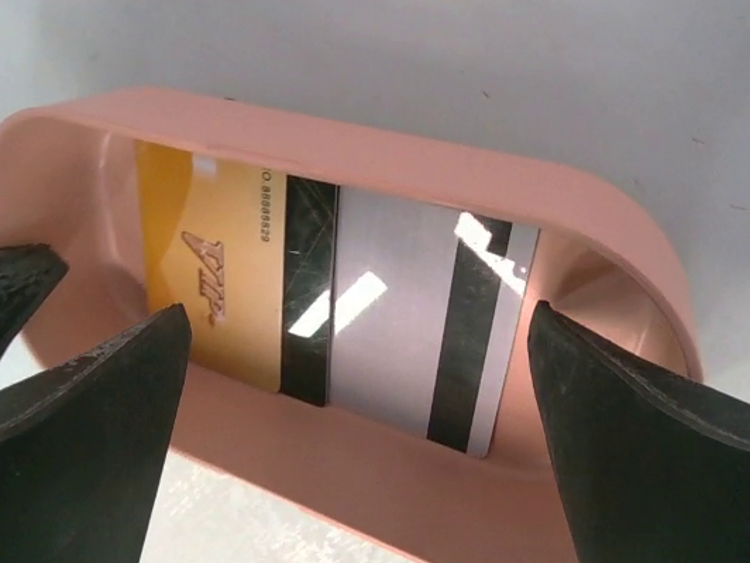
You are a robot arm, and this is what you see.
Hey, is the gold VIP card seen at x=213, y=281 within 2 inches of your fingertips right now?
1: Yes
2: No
2: No
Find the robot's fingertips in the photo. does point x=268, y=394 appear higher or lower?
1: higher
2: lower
2: lower
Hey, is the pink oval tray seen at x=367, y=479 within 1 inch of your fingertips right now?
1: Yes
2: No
2: No
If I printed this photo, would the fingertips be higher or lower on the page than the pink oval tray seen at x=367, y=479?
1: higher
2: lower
1: higher
